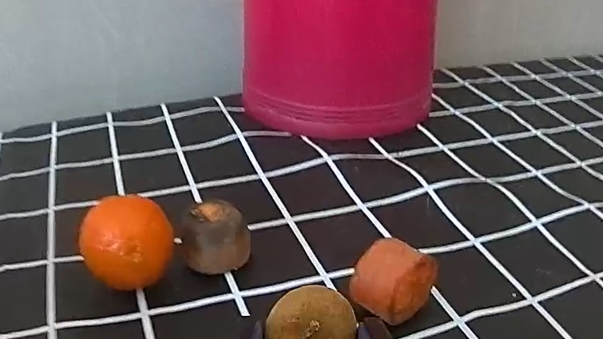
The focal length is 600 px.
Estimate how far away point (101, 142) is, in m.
0.36
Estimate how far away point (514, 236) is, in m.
0.28
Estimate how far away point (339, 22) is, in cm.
34.6
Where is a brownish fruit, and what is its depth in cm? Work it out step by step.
Position in the image: (216, 233)
Endpoints: (206, 200), (223, 273)
Size in the image = sqrt((223 - 206)^2 + (273 - 200)^2) = 75 px
True size: about 3.2 cm
Distance = focal length * true size / size in the image = 600 * 3.2 / 75 = 25.6 cm
